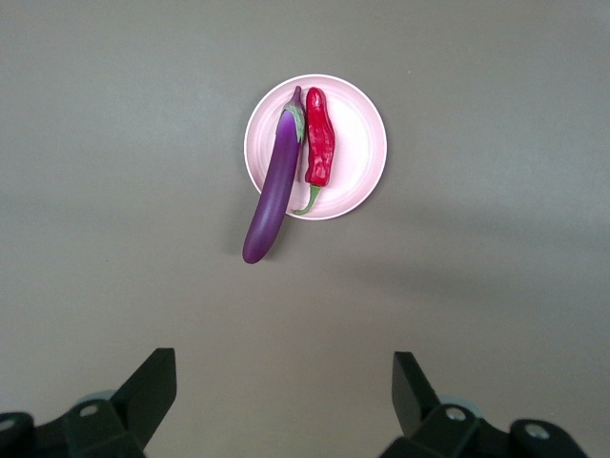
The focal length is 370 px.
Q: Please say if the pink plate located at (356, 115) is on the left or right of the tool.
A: The side of the gripper that the pink plate located at (356, 115) is on is the right.
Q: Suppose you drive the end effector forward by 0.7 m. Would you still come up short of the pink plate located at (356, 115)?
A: no
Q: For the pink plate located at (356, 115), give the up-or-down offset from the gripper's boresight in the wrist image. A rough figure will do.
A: The up/down move of the end effector in its own frame that lines it up with the pink plate located at (356, 115) is 0.20 m up.
